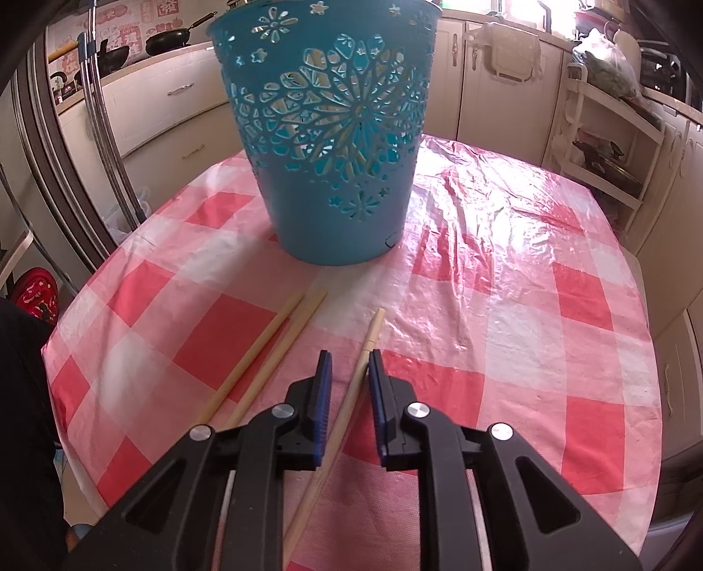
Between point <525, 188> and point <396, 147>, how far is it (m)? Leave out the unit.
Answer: 0.228
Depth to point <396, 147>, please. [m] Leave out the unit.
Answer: 0.126
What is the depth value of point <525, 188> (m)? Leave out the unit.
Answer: 0.253
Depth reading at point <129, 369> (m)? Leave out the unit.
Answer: 0.129
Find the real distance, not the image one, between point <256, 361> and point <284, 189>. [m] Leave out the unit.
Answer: 0.095
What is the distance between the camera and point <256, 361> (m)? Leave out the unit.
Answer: 0.138
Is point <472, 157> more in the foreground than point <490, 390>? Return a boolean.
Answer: false
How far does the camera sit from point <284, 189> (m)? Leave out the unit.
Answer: 0.139
